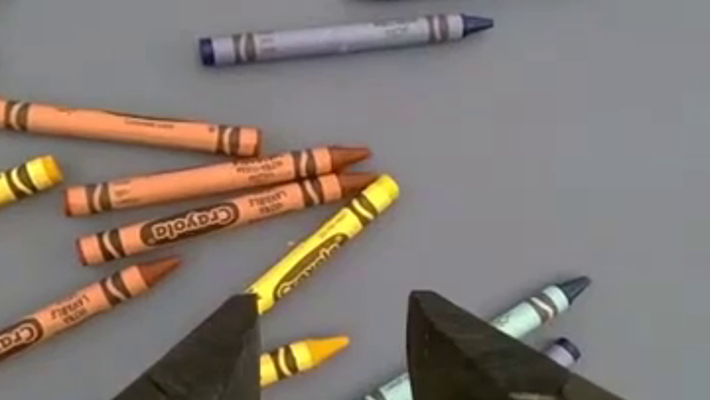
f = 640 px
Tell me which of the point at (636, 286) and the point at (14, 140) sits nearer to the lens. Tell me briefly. The point at (14, 140) is in front.
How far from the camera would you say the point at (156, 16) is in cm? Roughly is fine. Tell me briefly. Roughly 19 centimetres from the viewpoint.
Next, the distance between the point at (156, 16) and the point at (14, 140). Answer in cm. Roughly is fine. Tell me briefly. Approximately 6 centimetres.
